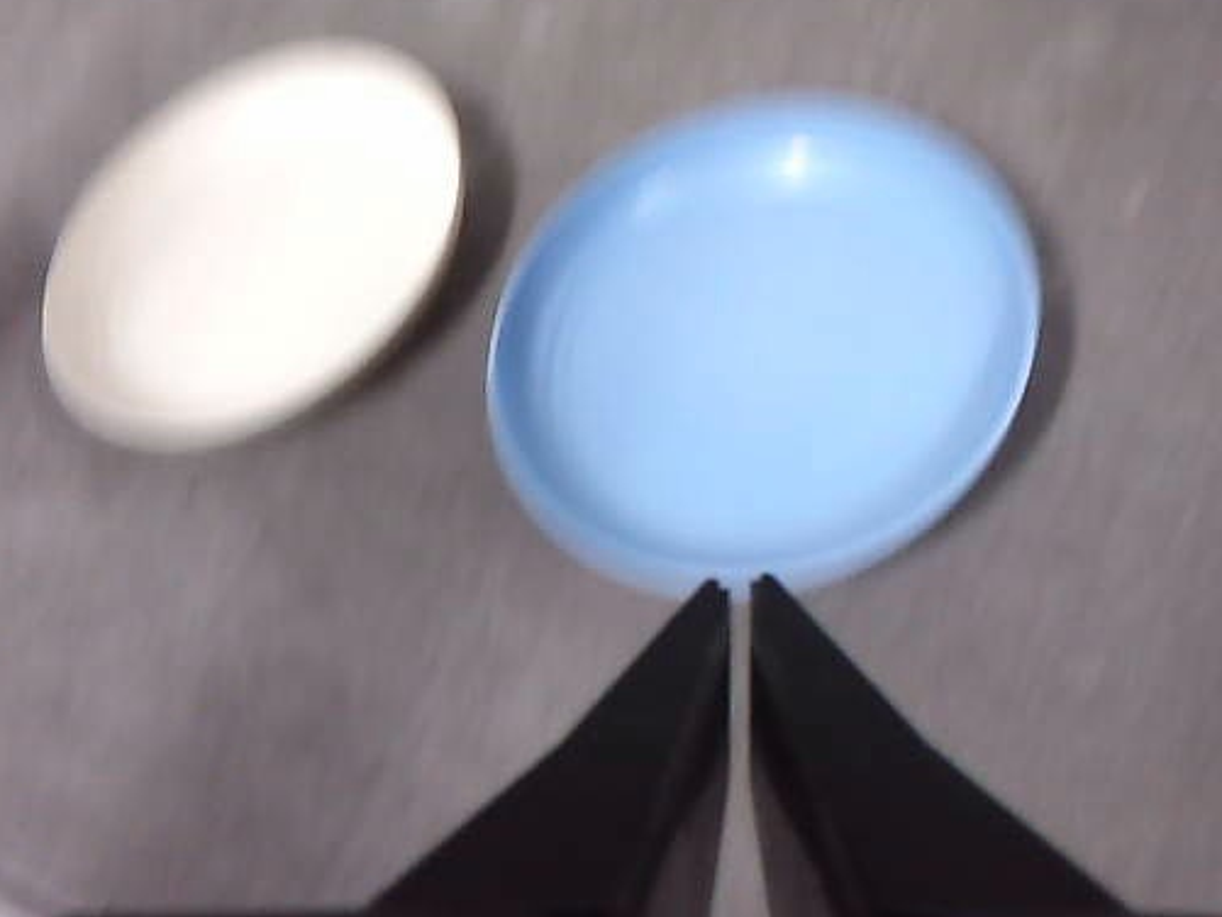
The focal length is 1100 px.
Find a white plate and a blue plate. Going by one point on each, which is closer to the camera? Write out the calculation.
White plate: at (252, 237), depth ~ 49.7 cm
Blue plate: at (767, 335), depth ~ 40.6 cm
Depths: 40.6 < 49.7
Closer: blue plate
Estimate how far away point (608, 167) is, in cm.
43.3
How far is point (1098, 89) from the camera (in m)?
0.426
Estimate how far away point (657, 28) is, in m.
0.502
